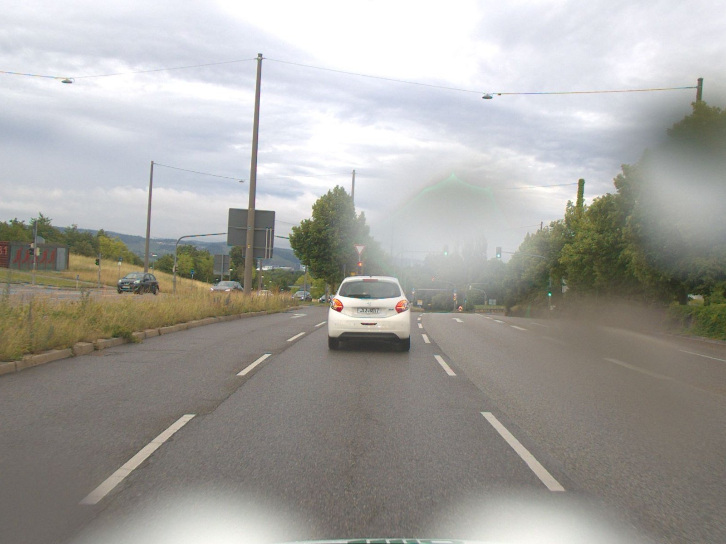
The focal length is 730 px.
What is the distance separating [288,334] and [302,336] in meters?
0.86

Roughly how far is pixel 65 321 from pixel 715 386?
1102 centimetres

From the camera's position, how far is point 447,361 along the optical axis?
12616 mm

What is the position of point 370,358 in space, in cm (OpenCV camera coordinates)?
(13, 143, 1265)

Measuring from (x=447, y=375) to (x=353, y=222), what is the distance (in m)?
51.5

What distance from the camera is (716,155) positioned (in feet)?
99.0

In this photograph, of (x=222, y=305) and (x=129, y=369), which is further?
(x=222, y=305)

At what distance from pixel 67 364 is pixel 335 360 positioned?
4.71 m

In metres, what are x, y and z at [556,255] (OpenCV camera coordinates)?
(16.11, -1.35, 61.06)

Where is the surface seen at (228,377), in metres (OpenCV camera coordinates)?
(-1.89, 1.42, 10.32)

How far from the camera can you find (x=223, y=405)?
8.17 metres

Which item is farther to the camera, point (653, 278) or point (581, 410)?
point (653, 278)

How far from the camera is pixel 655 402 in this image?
888cm

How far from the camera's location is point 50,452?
6.00m

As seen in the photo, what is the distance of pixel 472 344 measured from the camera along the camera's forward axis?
16.4 metres

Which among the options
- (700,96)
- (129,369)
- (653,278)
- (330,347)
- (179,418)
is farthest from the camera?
(700,96)

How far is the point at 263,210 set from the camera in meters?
36.9

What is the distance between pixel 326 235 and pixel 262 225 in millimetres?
24958

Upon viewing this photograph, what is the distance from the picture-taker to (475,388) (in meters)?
9.67

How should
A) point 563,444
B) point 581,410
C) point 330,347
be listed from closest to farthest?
point 563,444 → point 581,410 → point 330,347

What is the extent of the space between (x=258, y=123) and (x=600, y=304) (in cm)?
2231

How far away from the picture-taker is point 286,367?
11.5 m

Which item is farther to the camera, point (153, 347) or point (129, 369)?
point (153, 347)
